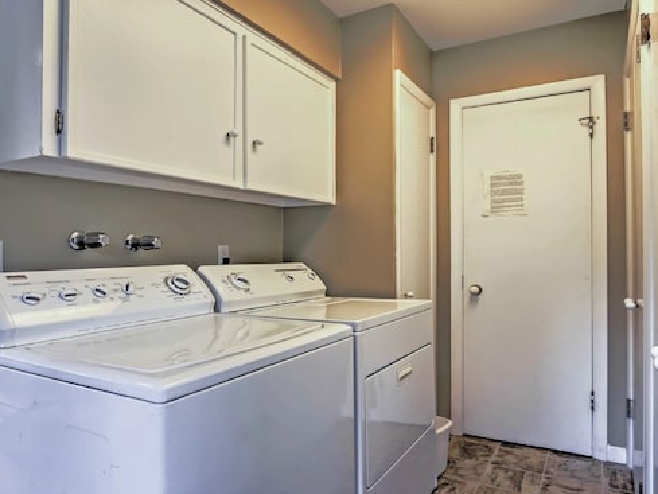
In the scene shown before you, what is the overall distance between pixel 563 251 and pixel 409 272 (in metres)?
0.87

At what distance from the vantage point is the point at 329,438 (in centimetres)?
127

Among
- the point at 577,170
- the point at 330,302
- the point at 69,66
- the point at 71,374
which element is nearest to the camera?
the point at 71,374

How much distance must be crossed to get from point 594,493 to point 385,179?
171 centimetres

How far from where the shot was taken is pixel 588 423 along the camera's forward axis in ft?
8.26

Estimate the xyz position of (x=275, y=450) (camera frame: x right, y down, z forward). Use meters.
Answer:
(-0.12, 0.45, 1.05)

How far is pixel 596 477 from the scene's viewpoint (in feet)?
7.53

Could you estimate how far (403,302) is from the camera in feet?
6.69

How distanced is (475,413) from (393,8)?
226 cm

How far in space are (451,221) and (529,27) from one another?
112 centimetres

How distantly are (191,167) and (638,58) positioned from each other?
1.66 m

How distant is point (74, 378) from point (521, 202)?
7.96ft

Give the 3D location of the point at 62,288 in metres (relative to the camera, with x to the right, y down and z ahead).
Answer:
(-0.73, 0.11, 1.25)

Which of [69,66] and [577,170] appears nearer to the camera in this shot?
[69,66]

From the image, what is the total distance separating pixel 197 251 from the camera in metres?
1.89

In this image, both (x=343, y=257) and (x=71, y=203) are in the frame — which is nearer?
(x=71, y=203)

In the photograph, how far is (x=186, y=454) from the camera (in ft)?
2.70

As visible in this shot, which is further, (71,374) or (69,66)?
(69,66)

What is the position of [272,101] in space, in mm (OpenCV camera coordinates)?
(-233, -596, 1914)

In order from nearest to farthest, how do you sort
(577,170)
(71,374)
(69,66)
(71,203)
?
(71,374)
(69,66)
(71,203)
(577,170)

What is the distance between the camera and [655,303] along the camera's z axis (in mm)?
1444

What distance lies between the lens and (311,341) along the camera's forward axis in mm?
1205

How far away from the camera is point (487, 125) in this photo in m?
2.74
